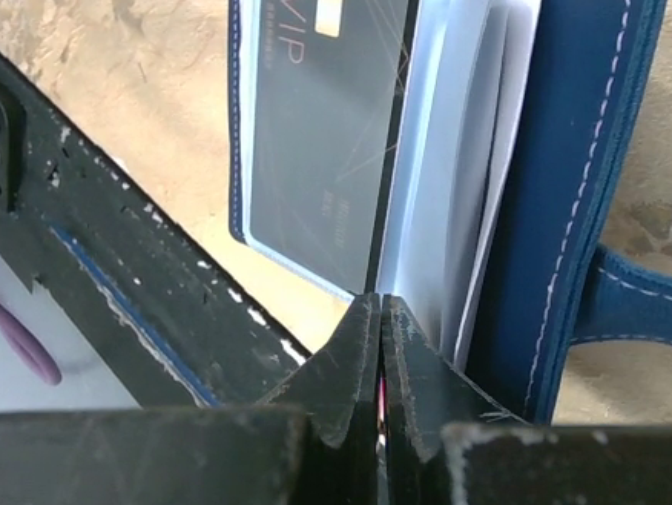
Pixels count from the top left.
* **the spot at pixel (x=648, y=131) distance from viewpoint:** 12.2 cm
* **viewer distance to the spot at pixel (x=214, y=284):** 24.6 cm
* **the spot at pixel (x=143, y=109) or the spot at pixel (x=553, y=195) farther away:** The spot at pixel (x=143, y=109)
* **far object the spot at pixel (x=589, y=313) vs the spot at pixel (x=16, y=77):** The spot at pixel (x=16, y=77)
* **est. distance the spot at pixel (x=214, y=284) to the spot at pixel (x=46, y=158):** 13.7 cm
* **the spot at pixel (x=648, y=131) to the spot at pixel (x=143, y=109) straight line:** 19.6 cm
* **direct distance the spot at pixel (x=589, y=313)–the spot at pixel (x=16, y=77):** 30.9 cm
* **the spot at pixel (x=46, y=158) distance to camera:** 31.9 cm
